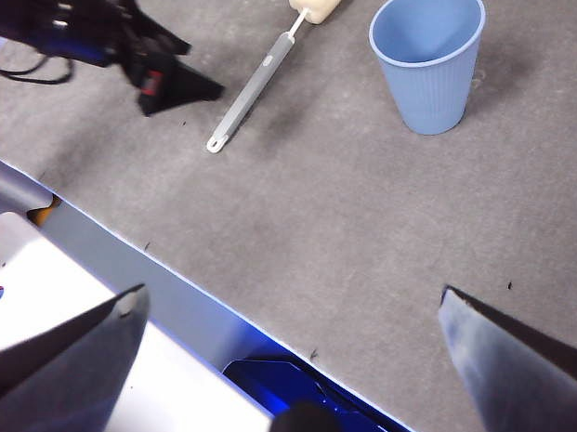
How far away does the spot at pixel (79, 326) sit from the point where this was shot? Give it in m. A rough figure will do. 0.10
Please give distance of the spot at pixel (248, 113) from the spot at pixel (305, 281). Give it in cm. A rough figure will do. 21
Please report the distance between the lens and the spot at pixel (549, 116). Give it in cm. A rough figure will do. 36
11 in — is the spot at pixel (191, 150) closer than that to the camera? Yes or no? No.
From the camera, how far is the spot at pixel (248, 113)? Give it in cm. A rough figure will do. 48
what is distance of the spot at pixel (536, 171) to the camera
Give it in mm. 342
